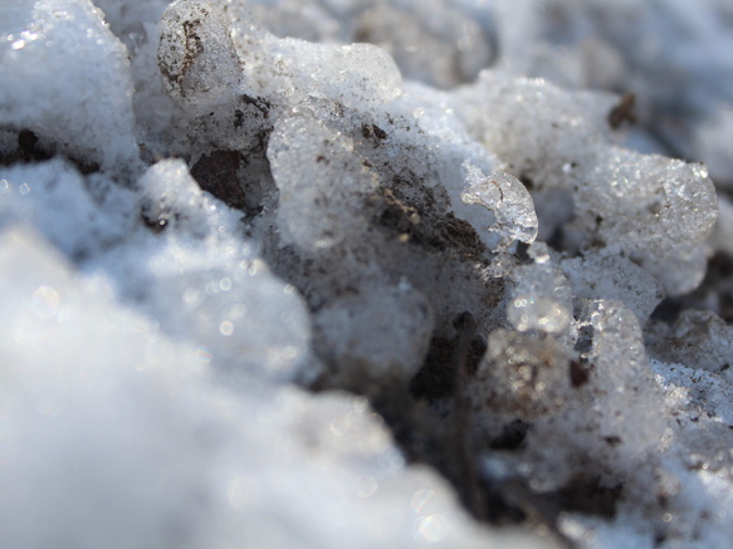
- gripper opening for the translucent ice at pixel [503, 204]: 0.4in
- the translucent ice at pixel [503, 204] range from camera: 6.3in
